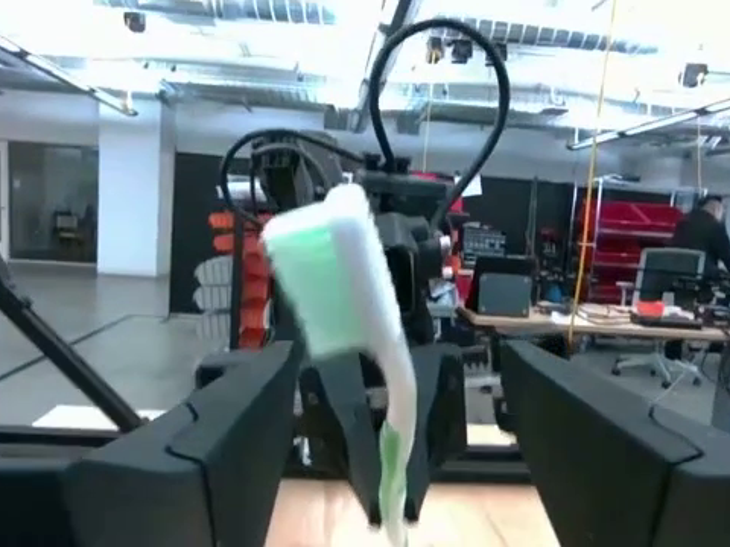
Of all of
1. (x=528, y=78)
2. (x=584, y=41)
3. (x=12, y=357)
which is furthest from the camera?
(x=528, y=78)

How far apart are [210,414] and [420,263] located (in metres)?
0.190

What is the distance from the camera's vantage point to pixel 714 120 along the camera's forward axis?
4781 millimetres

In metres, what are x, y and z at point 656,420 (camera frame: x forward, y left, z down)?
(0.069, -0.041, 0.021)

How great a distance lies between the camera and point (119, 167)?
526.4cm

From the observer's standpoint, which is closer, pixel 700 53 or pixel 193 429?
pixel 193 429

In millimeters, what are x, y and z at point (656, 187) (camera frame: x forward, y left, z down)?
(4985, -2919, -863)

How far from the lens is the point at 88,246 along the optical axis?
17.284 ft

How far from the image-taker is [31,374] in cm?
305.6

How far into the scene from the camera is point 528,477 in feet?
2.002

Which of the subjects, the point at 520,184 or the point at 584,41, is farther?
the point at 520,184

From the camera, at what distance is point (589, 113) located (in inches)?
191.11

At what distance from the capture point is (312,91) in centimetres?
500.1

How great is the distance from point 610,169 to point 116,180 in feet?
17.111

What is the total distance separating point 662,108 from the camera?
4.733 metres

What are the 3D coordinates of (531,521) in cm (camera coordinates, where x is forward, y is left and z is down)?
(53.8, -18.2, 27.2)

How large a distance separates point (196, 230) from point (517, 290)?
3.177m

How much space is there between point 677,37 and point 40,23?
5.218 metres

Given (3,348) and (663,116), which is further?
(663,116)

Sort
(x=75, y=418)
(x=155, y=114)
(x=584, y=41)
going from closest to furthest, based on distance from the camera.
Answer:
(x=75, y=418), (x=584, y=41), (x=155, y=114)

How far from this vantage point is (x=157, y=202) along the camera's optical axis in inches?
209.62

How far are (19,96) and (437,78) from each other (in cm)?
432.2

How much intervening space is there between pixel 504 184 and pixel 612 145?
122.9 centimetres
